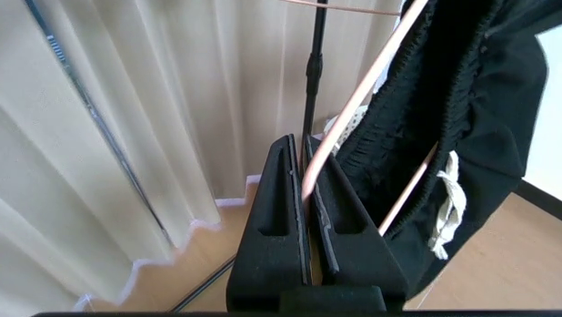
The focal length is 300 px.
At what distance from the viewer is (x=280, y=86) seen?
3.327 feet

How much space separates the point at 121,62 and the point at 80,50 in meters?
0.074

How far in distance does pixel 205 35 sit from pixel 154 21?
5.21 inches

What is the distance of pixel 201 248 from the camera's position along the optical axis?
47.10 inches

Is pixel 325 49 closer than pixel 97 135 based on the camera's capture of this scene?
No

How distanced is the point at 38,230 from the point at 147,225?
0.313m

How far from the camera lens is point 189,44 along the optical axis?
2.280ft

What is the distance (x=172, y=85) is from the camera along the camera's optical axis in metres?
0.721

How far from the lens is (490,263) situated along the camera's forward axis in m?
1.160

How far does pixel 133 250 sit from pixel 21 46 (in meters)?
0.704

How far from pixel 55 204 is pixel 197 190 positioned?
0.405 metres

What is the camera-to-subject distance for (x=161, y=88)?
68.5 centimetres

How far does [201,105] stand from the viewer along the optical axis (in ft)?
2.751

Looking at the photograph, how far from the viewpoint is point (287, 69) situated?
981mm

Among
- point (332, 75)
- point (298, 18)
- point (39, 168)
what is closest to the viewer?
point (39, 168)

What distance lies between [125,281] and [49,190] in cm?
51.7

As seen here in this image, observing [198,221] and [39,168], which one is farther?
[198,221]

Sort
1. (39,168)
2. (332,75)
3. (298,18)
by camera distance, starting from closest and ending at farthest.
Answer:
(39,168)
(298,18)
(332,75)

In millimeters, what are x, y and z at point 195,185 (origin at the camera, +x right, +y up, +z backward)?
(-284, -89, -985)

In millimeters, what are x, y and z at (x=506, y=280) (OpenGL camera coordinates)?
(849, -457, -1118)

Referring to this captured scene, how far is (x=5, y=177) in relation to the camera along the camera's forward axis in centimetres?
57.6

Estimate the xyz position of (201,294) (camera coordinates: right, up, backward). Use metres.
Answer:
(-0.291, -0.495, -1.072)

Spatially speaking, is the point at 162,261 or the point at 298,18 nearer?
the point at 298,18
